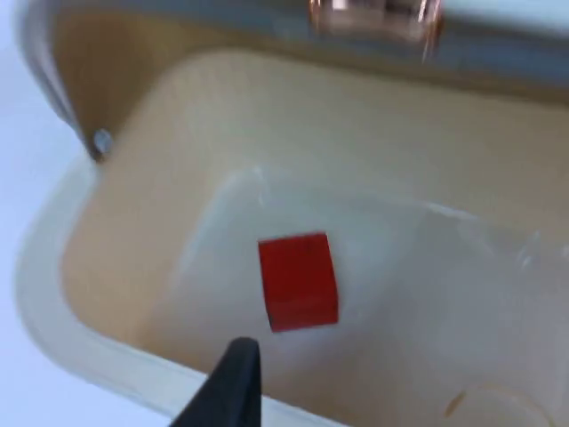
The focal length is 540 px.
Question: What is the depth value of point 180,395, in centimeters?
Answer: about 25.3 cm

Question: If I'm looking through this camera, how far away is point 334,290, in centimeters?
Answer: about 36.9 cm

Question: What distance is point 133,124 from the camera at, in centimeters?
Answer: about 34.8 cm

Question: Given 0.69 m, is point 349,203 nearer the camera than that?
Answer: yes

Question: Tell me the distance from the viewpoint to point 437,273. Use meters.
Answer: about 0.412 m

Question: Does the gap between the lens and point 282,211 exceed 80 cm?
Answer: no

